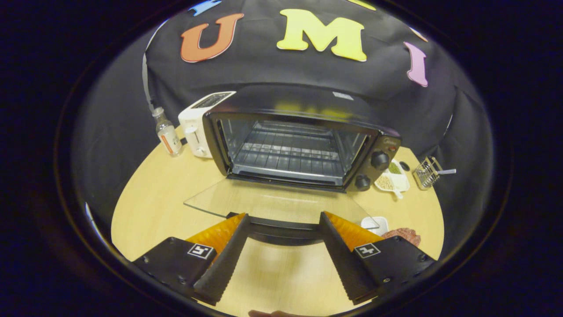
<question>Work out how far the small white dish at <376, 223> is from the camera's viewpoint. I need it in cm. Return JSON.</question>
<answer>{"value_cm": 21.5}</answer>
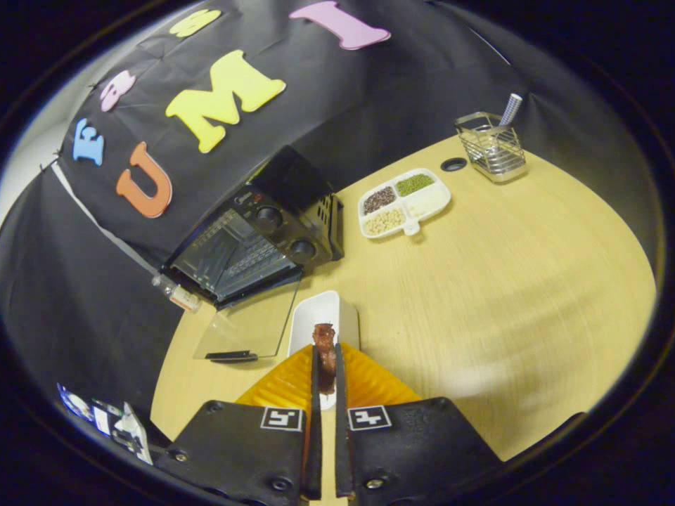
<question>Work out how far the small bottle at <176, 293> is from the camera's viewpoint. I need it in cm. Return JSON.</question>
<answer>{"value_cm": 59.4}</answer>
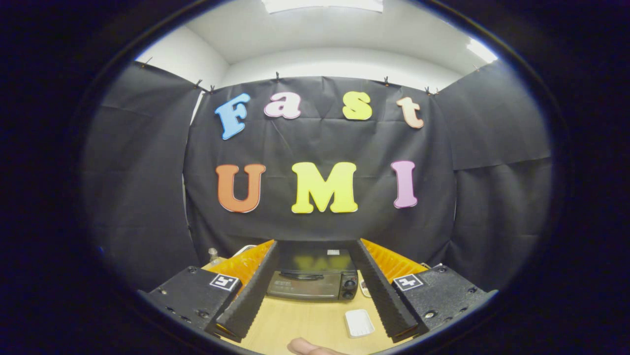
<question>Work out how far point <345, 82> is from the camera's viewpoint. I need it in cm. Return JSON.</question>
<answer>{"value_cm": 90.4}</answer>
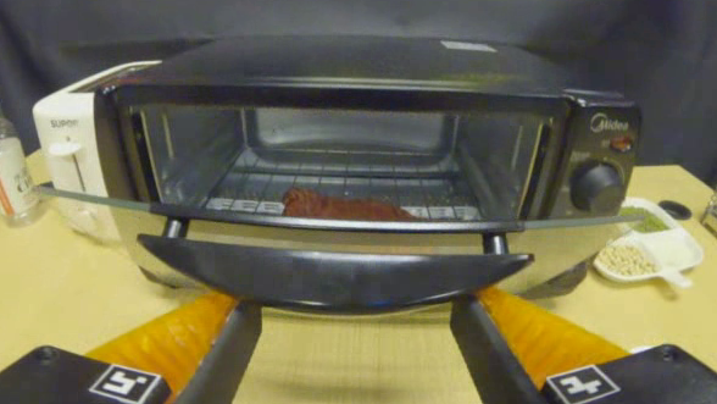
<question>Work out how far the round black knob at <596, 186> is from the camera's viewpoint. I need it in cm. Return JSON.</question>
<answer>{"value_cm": 20.6}</answer>
